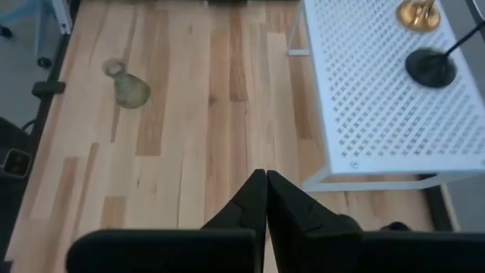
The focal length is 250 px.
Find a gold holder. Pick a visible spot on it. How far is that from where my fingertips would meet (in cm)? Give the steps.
Where the fingertips would meet: at (267, 179), depth: about 10.9 cm
Gold holder: at (418, 15), depth: about 38.2 cm
Ahead = object depth - fingertip depth = 38.2 - 10.9 = 27.3 cm
Right of the fingertips: about 26.5 cm
Down from the fingertips: about -21.1 cm
Straight-line distance = sqrt(ahead^2 + right^2 + down^2) = sqrt(27.3^2 + 26.5^2 + (-21.1)^2) = 43.5 cm
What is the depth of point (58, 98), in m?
0.499
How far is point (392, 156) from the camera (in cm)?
30.9
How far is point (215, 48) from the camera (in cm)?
55.4
